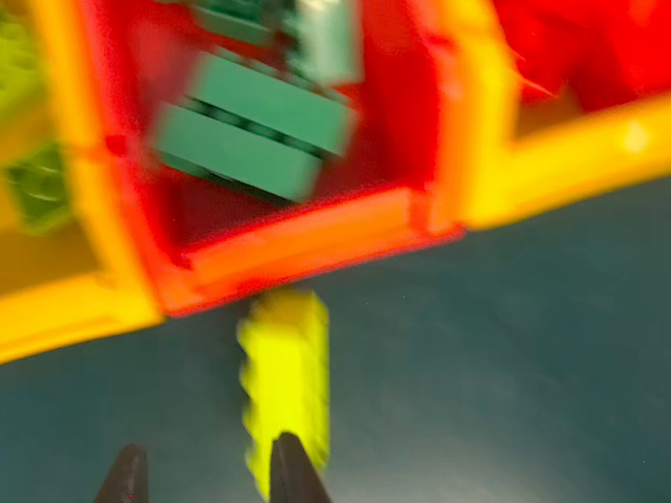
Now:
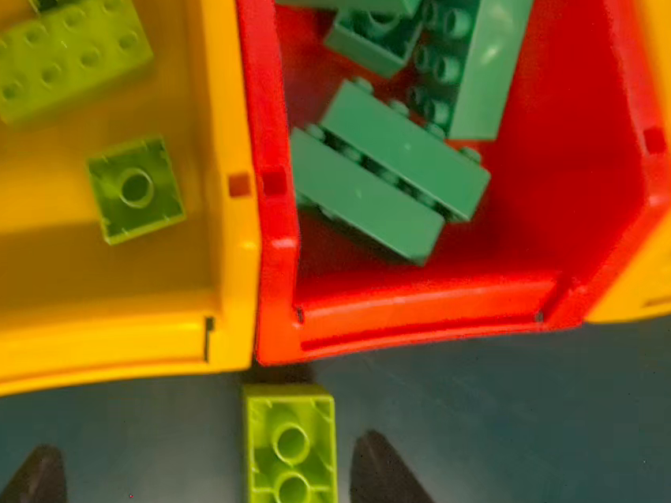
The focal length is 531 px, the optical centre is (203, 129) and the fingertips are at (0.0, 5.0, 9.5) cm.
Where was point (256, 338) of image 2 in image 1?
[153, 289]
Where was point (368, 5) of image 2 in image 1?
out of view
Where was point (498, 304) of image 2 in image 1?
[369, 223]
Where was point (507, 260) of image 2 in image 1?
[376, 182]
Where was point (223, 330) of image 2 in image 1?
[120, 287]
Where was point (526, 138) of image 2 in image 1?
[381, 72]
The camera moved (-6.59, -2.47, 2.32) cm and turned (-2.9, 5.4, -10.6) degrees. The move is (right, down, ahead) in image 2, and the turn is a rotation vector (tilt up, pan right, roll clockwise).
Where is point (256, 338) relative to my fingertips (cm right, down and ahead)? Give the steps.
In image 1: (153, 289)
Lens distortion: small
Corrected for the turn = (153, 289) rotated by (2.9, -5.4, 10.6) degrees = (77, 246)
Shift in x = 77 − 256 = -179 px
Pixels from centre = 77 − 203 = -126 px
Depth = (focal length × move right − pixels from centre × move ahead) ÷ shift = (531 × (-6.59) − (-126) × 2.32) ÷ (-179) = (-3499.29 − (-292.32)) ÷ (-179) = -3206.97 ÷ (-179) = 17.9 cm
Right of the camera ≈ 1.8 cm
Down from the camera ≈ 6.6 cm
Offset = (right, down, depth) − fingertips = (1.8, 6.6, 17.9) − (0.0, 5.0, 9.5) = (1.8, 1.6, 8.4) cm
Between the fingers? no
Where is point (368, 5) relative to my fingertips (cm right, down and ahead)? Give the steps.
In image 1: out of view, so can't triangulate
Estimated depth ≈ 19.6 cm
Right of the camera ≈ 6.1 cm
Down from the camera ≈ -4.3 cm
Offset = (right, down, depth) − fingertips = (6.1, -4.3, 19.6) − (0.0, 5.0, 9.5) = (6.1, -9.3, 10.1) cm
Between the fingers? no
